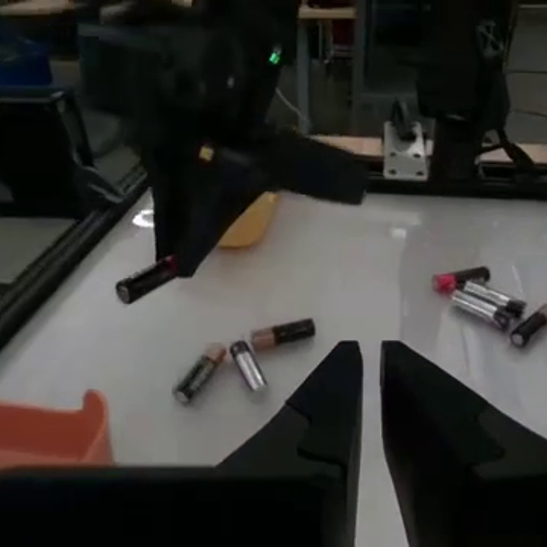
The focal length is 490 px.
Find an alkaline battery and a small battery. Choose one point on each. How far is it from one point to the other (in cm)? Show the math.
Alkaline battery: pixel (541, 318), depth ≈ 37.6 cm
Small battery: pixel (467, 303), depth ≈ 39.9 cm
Difference across the image ≈ 5.2 cm
Depth difference = 39.9 - 37.6 = 2.3 cm
Total distance = √(difference across the image² + depth difference²) = √(5.2² + 2.3²) = 5.7 cm
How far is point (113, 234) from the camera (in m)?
0.501
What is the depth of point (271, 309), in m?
0.405
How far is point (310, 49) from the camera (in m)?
3.085
